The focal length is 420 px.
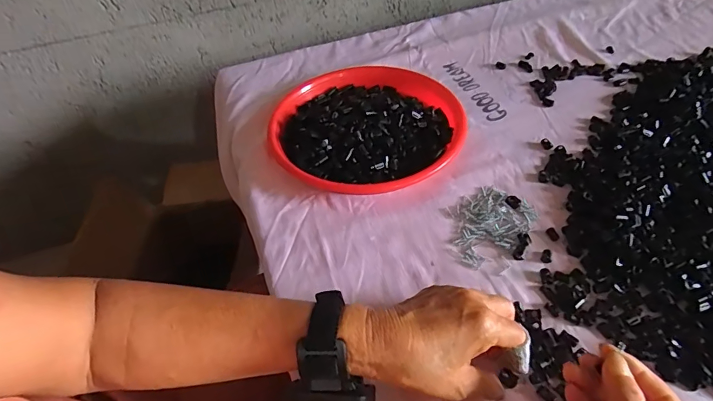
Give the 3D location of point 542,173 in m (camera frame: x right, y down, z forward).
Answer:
(0.223, -0.033, 0.501)

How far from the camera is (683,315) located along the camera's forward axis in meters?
0.369

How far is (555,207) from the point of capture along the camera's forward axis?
46.7 cm

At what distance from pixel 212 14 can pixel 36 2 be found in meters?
0.283

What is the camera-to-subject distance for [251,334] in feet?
0.995

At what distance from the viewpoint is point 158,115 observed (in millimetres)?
922

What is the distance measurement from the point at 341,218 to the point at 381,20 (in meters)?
0.652

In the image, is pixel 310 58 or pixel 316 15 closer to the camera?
pixel 310 58

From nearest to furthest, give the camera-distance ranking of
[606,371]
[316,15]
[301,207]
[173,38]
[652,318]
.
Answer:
[606,371]
[652,318]
[301,207]
[173,38]
[316,15]

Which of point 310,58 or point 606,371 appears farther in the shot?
point 310,58

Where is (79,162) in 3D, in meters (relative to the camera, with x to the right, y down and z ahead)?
(-0.612, -0.083, 0.920)

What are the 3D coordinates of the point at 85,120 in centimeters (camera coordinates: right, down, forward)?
(-57.2, -16.8, 87.7)

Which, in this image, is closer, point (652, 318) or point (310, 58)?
point (652, 318)

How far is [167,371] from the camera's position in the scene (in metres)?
0.300

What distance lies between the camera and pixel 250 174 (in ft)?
1.754

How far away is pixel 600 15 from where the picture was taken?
2.404 feet

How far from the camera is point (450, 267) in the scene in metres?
0.428

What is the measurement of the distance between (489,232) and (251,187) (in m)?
0.287

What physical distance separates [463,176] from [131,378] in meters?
0.390

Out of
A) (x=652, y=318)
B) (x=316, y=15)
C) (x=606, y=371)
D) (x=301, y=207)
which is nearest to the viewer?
(x=606, y=371)

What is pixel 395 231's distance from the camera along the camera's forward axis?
0.457 metres

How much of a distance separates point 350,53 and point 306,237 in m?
0.385

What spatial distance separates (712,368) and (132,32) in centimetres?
96.3
